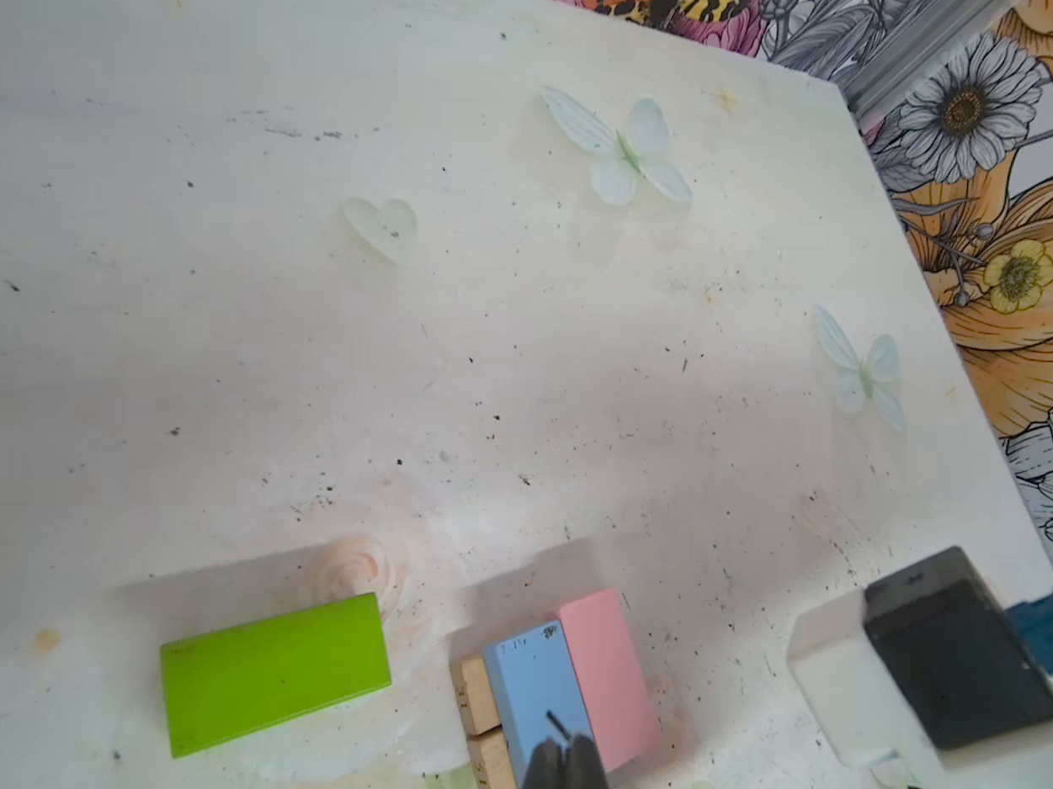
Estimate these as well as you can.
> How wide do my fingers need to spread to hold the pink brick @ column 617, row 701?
2.7 centimeters wide.
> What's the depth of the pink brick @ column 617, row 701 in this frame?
Around 22.3 centimeters.
